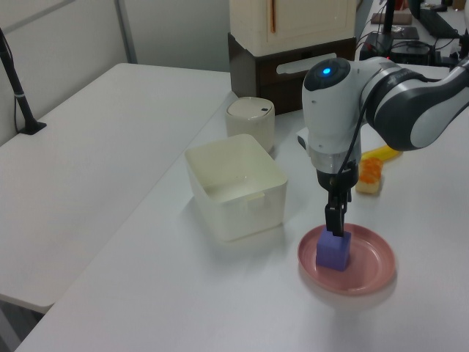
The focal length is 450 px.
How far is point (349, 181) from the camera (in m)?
0.783
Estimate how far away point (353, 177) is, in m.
0.783
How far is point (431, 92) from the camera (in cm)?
62.5
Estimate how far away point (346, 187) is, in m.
0.792
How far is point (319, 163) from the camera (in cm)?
75.7
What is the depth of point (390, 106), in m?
0.641
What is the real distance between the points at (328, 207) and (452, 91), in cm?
28.1
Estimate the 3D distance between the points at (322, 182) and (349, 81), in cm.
21.2
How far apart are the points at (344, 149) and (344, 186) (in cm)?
9.2
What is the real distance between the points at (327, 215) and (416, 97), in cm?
26.9
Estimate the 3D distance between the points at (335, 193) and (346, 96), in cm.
20.7
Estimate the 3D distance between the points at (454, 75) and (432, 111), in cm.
6.7
